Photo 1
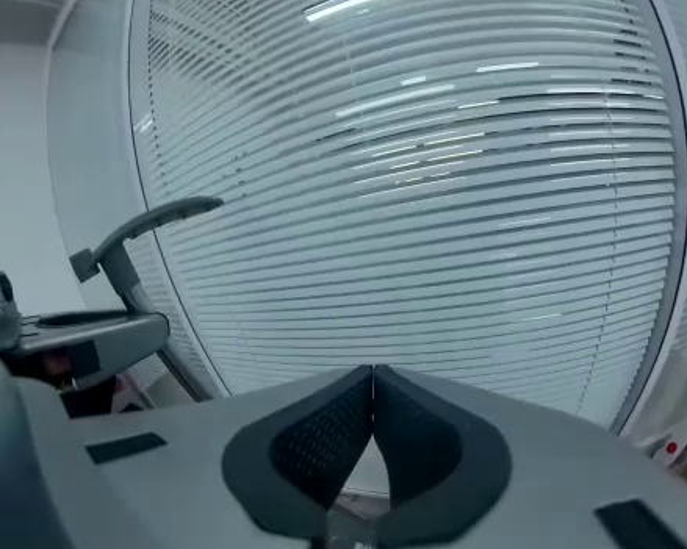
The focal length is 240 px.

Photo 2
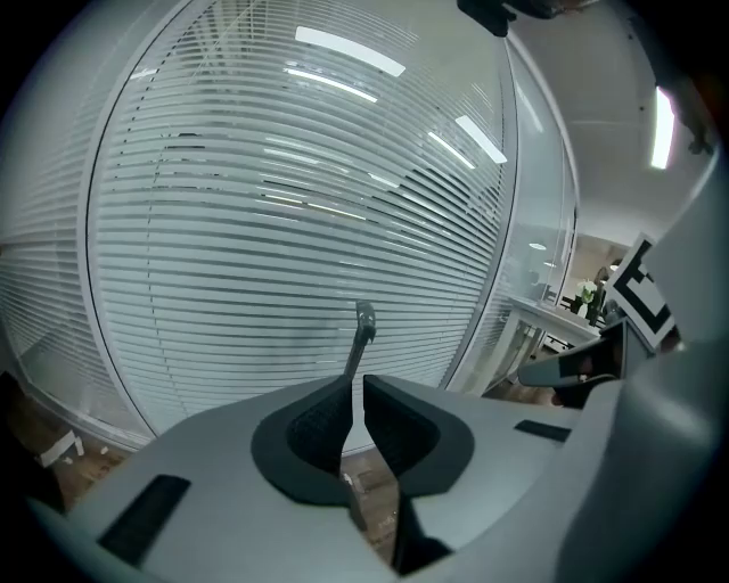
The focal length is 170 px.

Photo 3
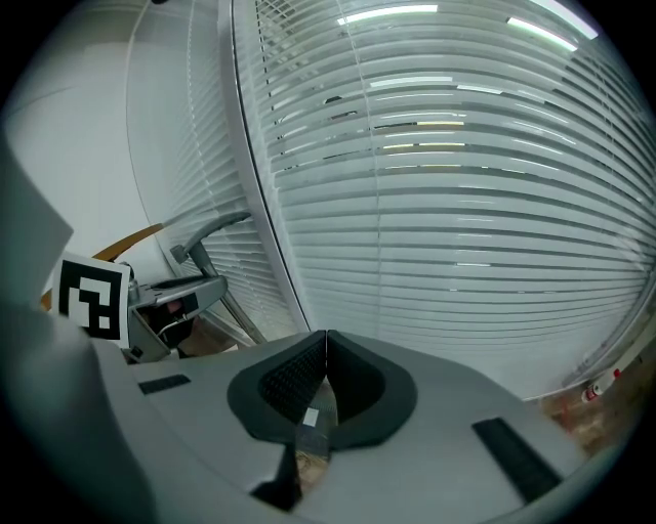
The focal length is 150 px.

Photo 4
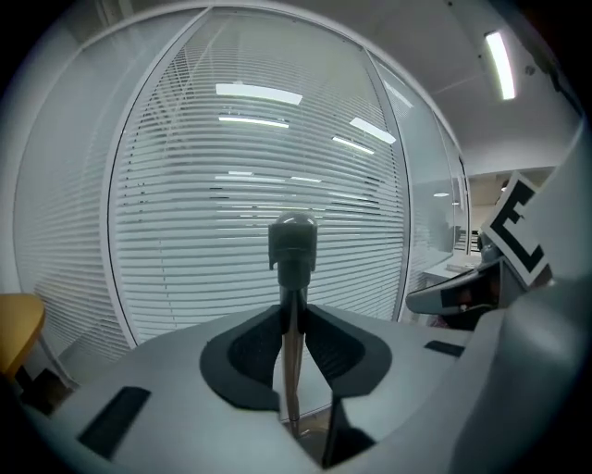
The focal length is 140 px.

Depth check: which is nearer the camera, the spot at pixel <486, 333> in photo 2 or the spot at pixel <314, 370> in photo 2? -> Between the spot at pixel <486, 333> in photo 2 and the spot at pixel <314, 370> in photo 2, the one closer to the camera is the spot at pixel <314, 370> in photo 2.
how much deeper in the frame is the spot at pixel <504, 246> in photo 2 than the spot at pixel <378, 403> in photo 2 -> Taking the spot at pixel <378, 403> in photo 2 as the reference, the spot at pixel <504, 246> in photo 2 is farther away by 39.9 centimetres.
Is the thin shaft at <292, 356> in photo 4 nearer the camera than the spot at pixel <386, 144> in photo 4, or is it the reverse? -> Between the thin shaft at <292, 356> in photo 4 and the spot at pixel <386, 144> in photo 4, the one more in the foreground is the thin shaft at <292, 356> in photo 4.
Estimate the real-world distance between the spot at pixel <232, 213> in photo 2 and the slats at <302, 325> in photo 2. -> The spot at pixel <232, 213> in photo 2 and the slats at <302, 325> in photo 2 sit about 22.0 centimetres from each other.
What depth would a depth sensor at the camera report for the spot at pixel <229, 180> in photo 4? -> The range from the camera to the spot at pixel <229, 180> in photo 4 is 27.7 centimetres.
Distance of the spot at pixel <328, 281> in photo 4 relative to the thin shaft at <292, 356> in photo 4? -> The Euclidean distance from the thin shaft at <292, 356> in photo 4 to the spot at pixel <328, 281> in photo 4 measures 30.2 centimetres.
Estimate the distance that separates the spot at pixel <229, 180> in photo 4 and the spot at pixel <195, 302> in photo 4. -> As the crow flies, the spot at pixel <229, 180> in photo 4 to the spot at pixel <195, 302> in photo 4 is 28.7 centimetres.
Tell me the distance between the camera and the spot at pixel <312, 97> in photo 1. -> The depth of the spot at pixel <312, 97> in photo 1 is 26.7 centimetres.
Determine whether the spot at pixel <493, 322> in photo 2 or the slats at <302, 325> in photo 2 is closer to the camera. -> Between the spot at pixel <493, 322> in photo 2 and the slats at <302, 325> in photo 2, the lens is nearest to the slats at <302, 325> in photo 2.
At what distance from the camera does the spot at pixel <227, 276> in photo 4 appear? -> The camera depth at the spot at pixel <227, 276> in photo 4 is 28.7 centimetres.
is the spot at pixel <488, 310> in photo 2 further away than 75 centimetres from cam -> no
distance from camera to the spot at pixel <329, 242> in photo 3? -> The spot at pixel <329, 242> in photo 3 is at a depth of 22.9 centimetres.
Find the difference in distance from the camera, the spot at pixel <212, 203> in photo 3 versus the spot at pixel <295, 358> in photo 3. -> The front-to-back separation from the spot at pixel <295, 358> in photo 3 back to the spot at pixel <212, 203> in photo 3 is 21.6 centimetres.
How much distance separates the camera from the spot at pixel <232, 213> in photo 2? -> The camera is separated from the spot at pixel <232, 213> in photo 2 by 20.8 centimetres.
